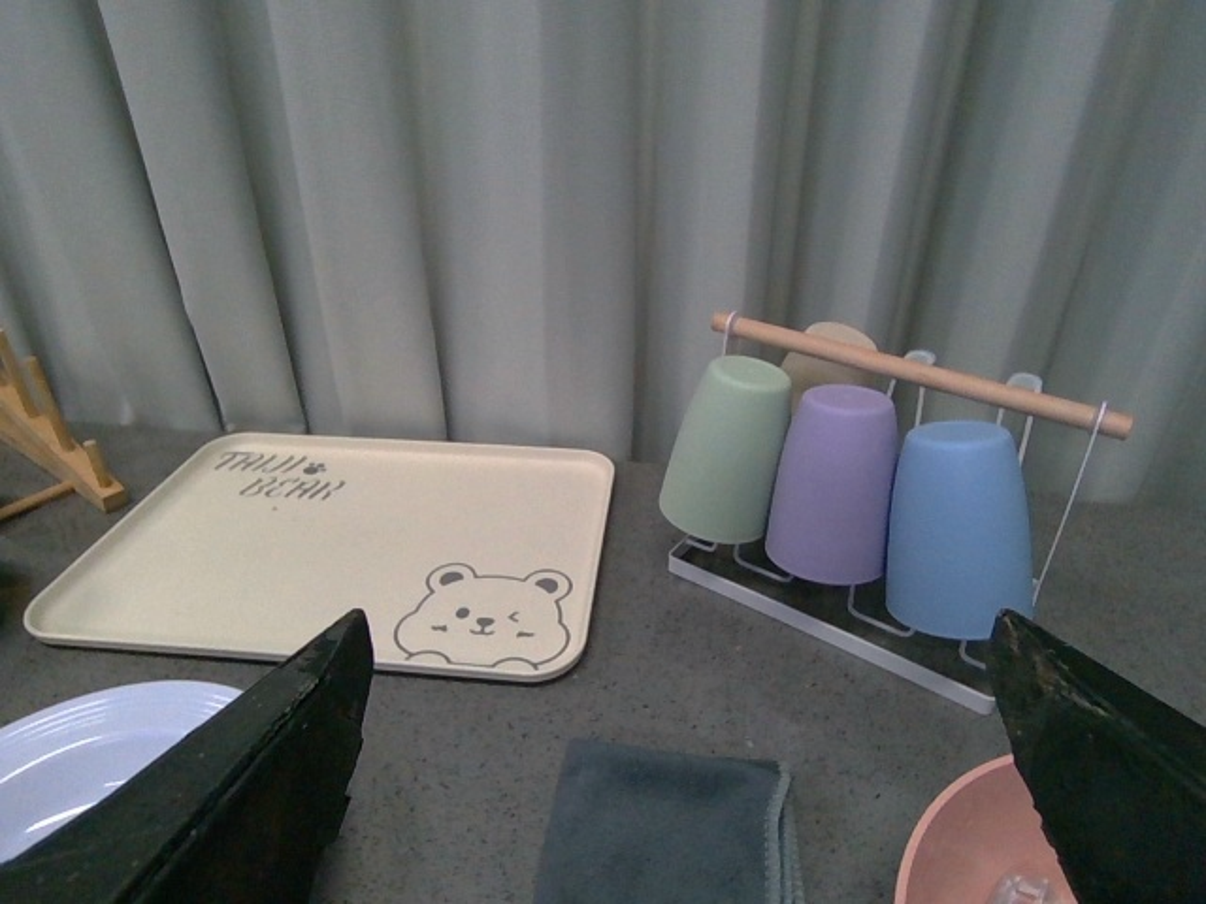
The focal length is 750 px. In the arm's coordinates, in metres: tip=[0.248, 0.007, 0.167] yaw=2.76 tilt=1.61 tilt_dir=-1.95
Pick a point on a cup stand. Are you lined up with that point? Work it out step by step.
Cup stand: pixel (843, 616)
Going straight down, the gripper lands: below the image
Offset right in the image ≈ 0.143 m
Offset up in the image ≈ 0.312 m
Image right, in the arm's axes = (cos(yaw), sin(yaw)) = (cos(2.76), sin(2.76)) = (-0.928, 0.372)
Image up, in the arm's axes = (-sin(yaw), cos(yaw)) = (-0.372, -0.928)
Move = offset right × image right + offset up × image up = 0.143 × (-0.928, 0.372) + 0.312 × (-0.372, -0.928) = (-0.249, -0.236) m
Goal = tip + move = (0.248, 0.007) + (-0.249, -0.236) = (-0.001, -0.229) m
Distance to move = √((-0.249)² + (-0.236)²) = 0.343 m
Lined up (within 0.02 m)? 0.343 ≥ 0.02, so no
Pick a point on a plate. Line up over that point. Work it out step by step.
Plate: pixel (68, 754)
Going straight down, the gripper lands: below the image
Offset right in the image ≈ -0.297 m
Offset up in the image ≈ 0.197 m
Image right, in the arm's axes = (cos(yaw), sin(yaw)) = (cos(2.76), sin(2.76)) = (-0.928, 0.372)
Image up, in the arm's axes = (-sin(yaw), cos(yaw)) = (-0.372, -0.928)
Move = offset right × image right + offset up × image up = -0.297 × (-0.928, 0.372) + 0.197 × (-0.372, -0.928) = (0.202, -0.293) m
Goal = tip + move = (0.248, 0.007) + (0.202, -0.293) = (0.450, -0.286) m
Distance to move = √(0.202² + (-0.293)²) = 0.356 m
Lined up before moving (within 0.02 m)? 0.356 ≥ 0.02, so no
